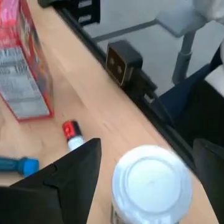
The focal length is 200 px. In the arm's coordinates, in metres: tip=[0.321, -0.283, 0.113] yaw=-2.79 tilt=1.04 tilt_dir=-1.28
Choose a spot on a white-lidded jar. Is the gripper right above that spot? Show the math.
White-lidded jar: at (152, 184)
Going straight down, the gripper lands at: (146, 155)
Error right in the image ≈ 0.002 m
Error up in the image ≈ -0.016 m
Image right, in the arm's axes = (cos(yaw), sin(yaw)) = (cos(-2.79), sin(-2.79)) = (-0.939, -0.344)
Image up, in the arm's axes = (-sin(yaw), cos(yaw)) = (0.344, -0.939)
Move = error right × image right + error up × image up = 0.002 × (-0.939, -0.344) + (-0.016) × (0.344, -0.939) = (-0.007, 0.014) m
Target = tip + move = (0.321, -0.283) + (-0.007, 0.014) = (0.314, -0.269) m
Length of the move = √((-0.007)² + 0.014²) = 0.016 m
Lined up (within 0.02 m)? 0.016 < 0.02, so yes
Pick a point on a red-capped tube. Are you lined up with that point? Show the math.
Red-capped tube: at (73, 132)
Going straight down, the gripper lands at: (146, 155)
Error right in the image ≈ -0.065 m
Error up in the image ≈ 0.071 m
Image right, in the arm's axes = (cos(yaw), sin(yaw)) = (cos(-2.79), sin(-2.79)) = (-0.939, -0.344)
Image up, in the arm's axes = (-sin(yaw), cos(yaw)) = (0.344, -0.939)
Move = error right × image right + error up × image up = -0.065 × (-0.939, -0.344) + 0.071 × (0.344, -0.939) = (0.085, -0.044) m
Target = tip + move = (0.321, -0.283) + (0.085, -0.044) = (0.406, -0.327) m
Length of the move = √(0.085² + (-0.044)²) = 0.096 m
Lined up (within 0.02 m)? 0.096 ≥ 0.02, so no
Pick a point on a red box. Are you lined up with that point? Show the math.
Red box: at (7, 59)
Going straight down, the gripper lands at: (146, 155)
Error right in the image ≈ -0.111 m
Error up in the image ≈ 0.086 m
Image right, in the arm's axes = (cos(yaw), sin(yaw)) = (cos(-2.79), sin(-2.79)) = (-0.939, -0.344)
Image up, in the arm's axes = (-sin(yaw), cos(yaw)) = (0.344, -0.939)
Move = error right × image right + error up × image up = -0.111 × (-0.939, -0.344) + 0.086 × (0.344, -0.939) = (0.134, -0.043) m
Target = tip + move = (0.321, -0.283) + (0.134, -0.043) = (0.455, -0.326) m
Length of the move = √(0.134² + (-0.043)²) = 0.141 m
Lined up (within 0.02 m)? 0.141 ≥ 0.02, so no
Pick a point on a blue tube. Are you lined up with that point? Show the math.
Blue tube: at (0, 164)
Going straight down, the gripper lands at: (146, 155)
Error right in the image ≈ -0.129 m
Error up in the image ≈ 0.030 m (measured parallel to the ground, though from here the point appears below the landing spot)
Image right, in the arm's axes = (cos(yaw), sin(yaw)) = (cos(-2.79), sin(-2.79)) = (-0.939, -0.344)
Image up, in the arm's axes = (-sin(yaw), cos(yaw)) = (0.344, -0.939)
Move = error right × image right + error up × image up = -0.129 × (-0.939, -0.344) + 0.030 × (0.344, -0.939) = (0.131, 0.016) m
Target = tip + move = (0.321, -0.283) + (0.131, 0.016) = (0.452, -0.267) m
Length of the move = √(0.131² + 0.016²) = 0.132 m
Lined up (within 0.02 m)? 0.132 ≥ 0.02, so no
